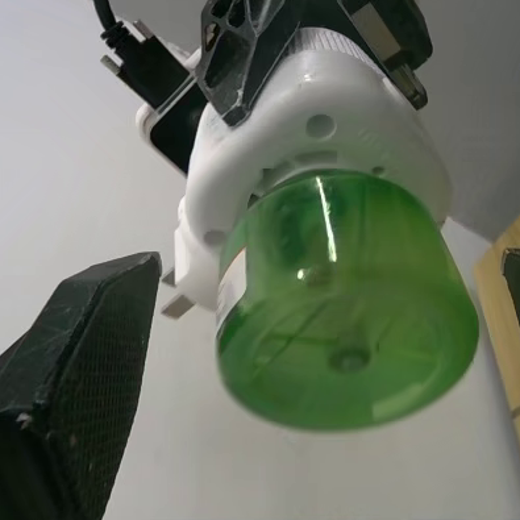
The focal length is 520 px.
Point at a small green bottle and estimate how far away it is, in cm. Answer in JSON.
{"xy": [345, 313], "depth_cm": 8.7}
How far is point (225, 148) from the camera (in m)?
0.11
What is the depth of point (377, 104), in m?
0.10
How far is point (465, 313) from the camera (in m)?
0.09
